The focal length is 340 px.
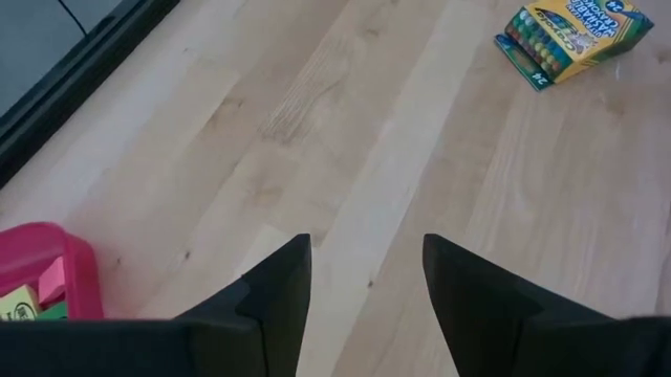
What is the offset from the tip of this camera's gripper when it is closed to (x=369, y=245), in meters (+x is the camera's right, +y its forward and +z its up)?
(0.014, 0.146, -0.022)

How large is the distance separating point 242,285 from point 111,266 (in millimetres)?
234

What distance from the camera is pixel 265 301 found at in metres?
0.07

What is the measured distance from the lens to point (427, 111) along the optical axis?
0.30 m

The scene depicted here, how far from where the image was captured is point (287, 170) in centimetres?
28.0

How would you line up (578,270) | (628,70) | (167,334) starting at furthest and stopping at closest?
(628,70)
(578,270)
(167,334)

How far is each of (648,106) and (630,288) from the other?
17.3 centimetres

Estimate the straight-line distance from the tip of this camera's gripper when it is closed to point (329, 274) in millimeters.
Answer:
145

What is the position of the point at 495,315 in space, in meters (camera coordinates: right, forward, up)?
(0.031, 0.066, -0.024)

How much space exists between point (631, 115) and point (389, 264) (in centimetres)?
26.0

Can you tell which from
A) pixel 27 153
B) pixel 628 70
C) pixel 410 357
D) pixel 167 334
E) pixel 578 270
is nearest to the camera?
pixel 167 334

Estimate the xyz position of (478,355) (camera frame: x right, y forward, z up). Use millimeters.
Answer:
(31, 73, -36)

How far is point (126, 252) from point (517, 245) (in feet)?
0.97

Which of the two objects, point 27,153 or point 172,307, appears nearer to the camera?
point 172,307

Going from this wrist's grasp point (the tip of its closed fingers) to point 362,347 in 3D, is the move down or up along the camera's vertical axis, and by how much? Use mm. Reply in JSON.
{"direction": "down", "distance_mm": 86}

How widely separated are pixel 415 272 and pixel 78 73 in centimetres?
33.3

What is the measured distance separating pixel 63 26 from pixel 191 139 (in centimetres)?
171.7

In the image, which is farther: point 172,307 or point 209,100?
point 209,100

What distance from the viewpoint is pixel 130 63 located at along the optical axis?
0.32 metres

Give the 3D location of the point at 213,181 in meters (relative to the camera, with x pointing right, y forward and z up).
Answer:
(-0.101, 0.276, 0.008)

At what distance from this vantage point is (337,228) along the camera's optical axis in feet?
0.86

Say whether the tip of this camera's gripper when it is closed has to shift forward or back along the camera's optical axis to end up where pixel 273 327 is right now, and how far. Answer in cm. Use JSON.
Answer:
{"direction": "back", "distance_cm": 4.3}

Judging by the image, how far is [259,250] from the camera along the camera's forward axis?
0.25 meters

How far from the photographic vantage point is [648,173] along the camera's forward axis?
279 mm

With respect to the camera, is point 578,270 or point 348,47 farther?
point 348,47

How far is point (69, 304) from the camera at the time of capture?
0.692 ft

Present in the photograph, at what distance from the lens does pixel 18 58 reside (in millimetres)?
1404
